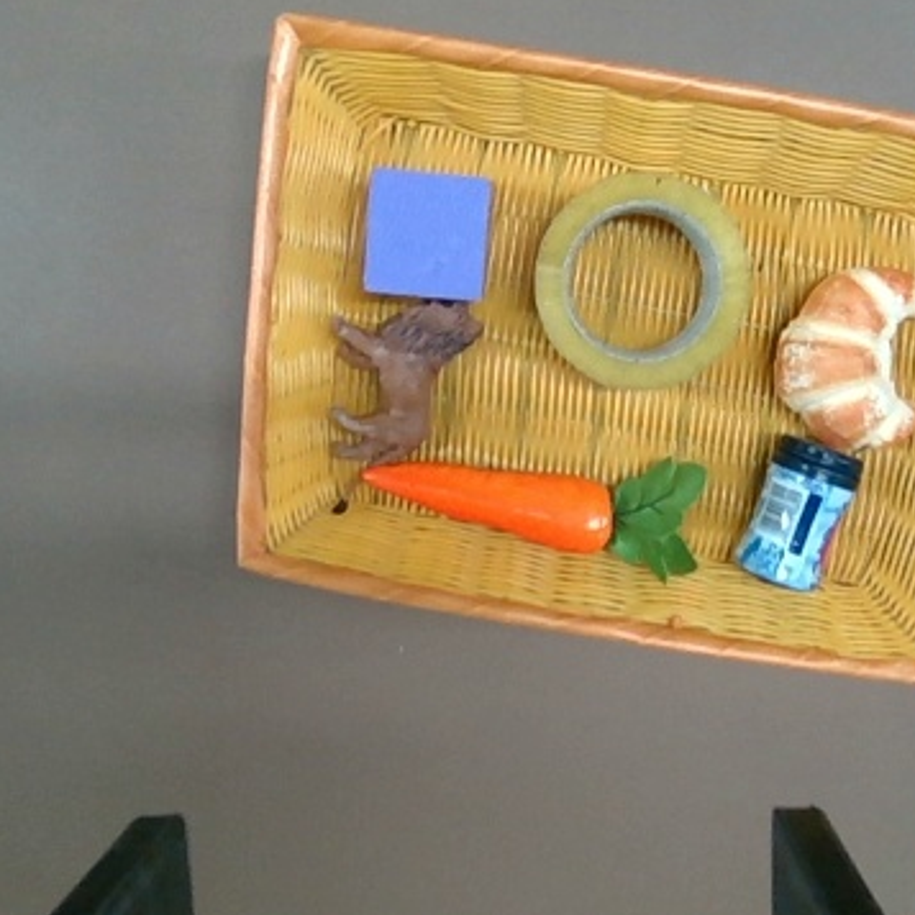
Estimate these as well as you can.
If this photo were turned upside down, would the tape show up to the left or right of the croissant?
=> right
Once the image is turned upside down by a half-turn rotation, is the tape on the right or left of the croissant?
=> right
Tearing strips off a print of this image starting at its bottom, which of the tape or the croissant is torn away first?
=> the croissant
